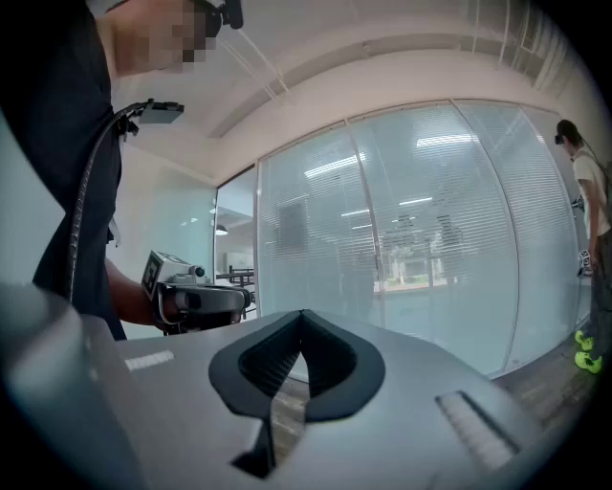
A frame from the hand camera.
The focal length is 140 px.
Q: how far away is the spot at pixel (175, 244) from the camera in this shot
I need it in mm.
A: About 1378 mm
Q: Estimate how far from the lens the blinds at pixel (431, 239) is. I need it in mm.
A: About 698 mm
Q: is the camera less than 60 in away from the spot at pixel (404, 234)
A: Yes
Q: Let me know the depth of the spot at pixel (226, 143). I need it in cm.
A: About 196.3 cm
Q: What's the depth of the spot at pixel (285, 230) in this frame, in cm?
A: About 120.0 cm
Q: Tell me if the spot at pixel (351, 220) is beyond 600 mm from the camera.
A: Yes
